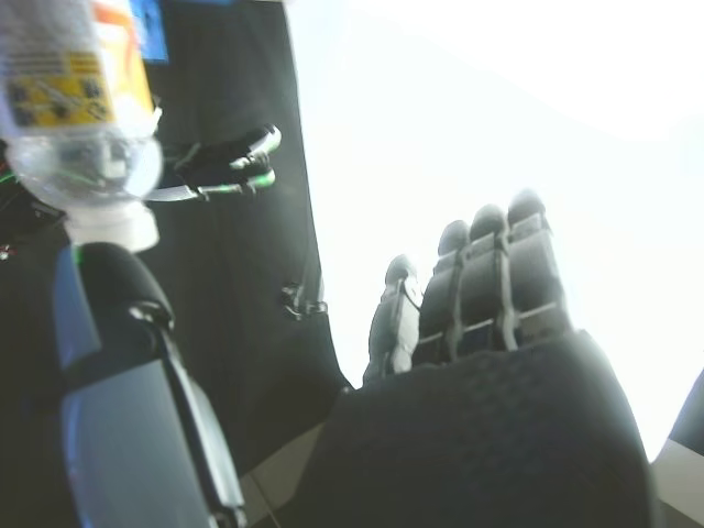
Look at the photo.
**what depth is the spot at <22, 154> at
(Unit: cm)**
13.3 cm

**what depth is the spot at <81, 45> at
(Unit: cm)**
12.3 cm

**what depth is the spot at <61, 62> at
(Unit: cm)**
12.1 cm

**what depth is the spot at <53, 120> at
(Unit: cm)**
12.7 cm

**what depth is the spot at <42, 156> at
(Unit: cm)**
13.4 cm

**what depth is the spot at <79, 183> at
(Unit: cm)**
14.5 cm

